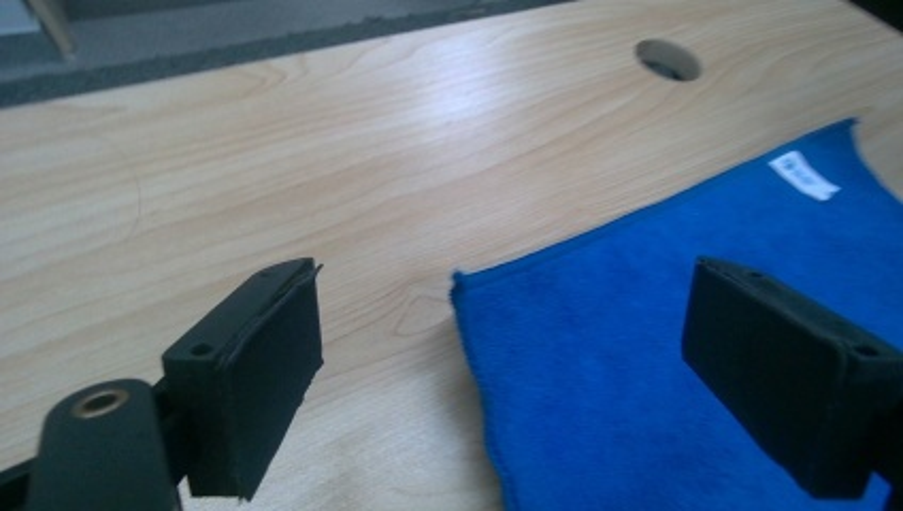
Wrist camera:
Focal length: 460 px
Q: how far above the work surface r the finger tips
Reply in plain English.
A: The drop is 7.6 cm.
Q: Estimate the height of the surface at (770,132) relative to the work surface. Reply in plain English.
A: It's 0.0 cm up.
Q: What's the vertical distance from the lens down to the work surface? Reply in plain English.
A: It's 17.3 cm up.
